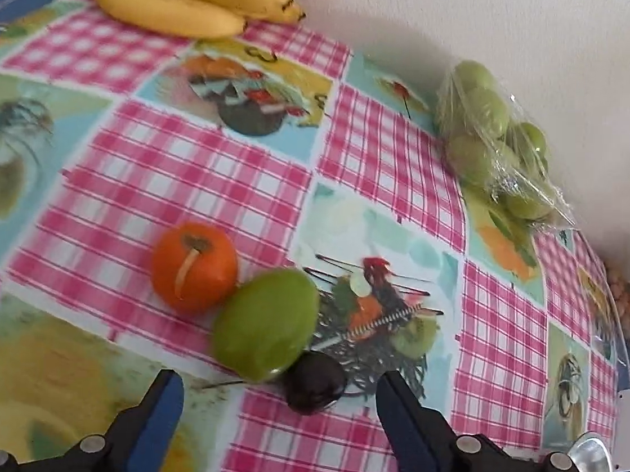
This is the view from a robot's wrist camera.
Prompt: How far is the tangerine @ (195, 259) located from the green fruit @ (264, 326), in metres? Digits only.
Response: 0.036

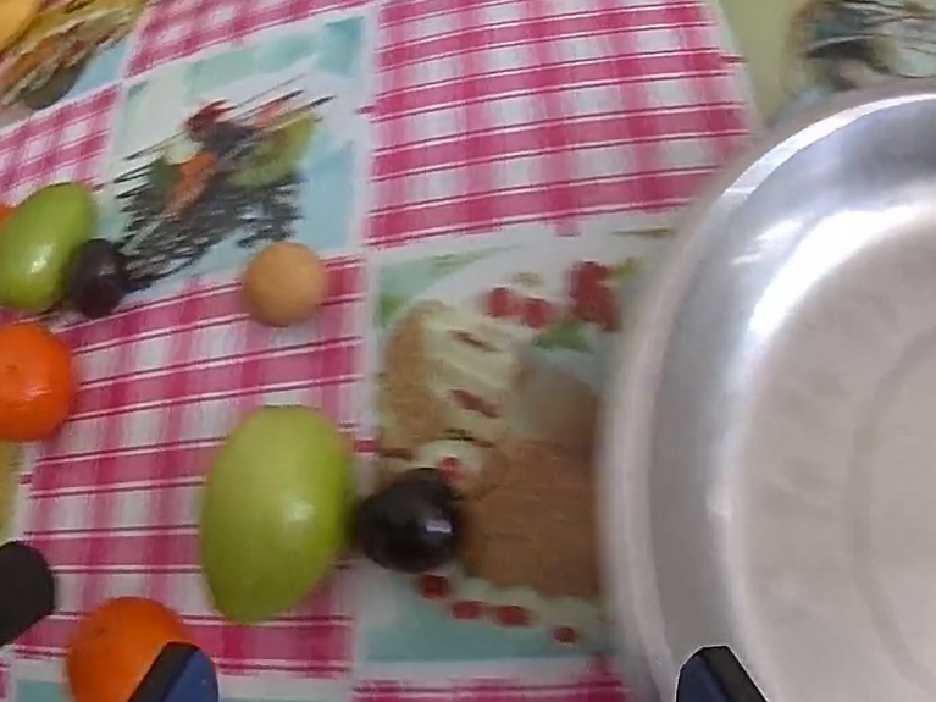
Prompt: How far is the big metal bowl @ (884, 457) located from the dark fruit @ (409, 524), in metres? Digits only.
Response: 0.120

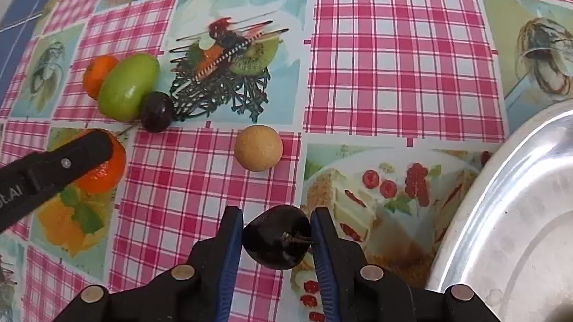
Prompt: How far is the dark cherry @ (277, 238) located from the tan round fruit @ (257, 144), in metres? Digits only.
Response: 0.060

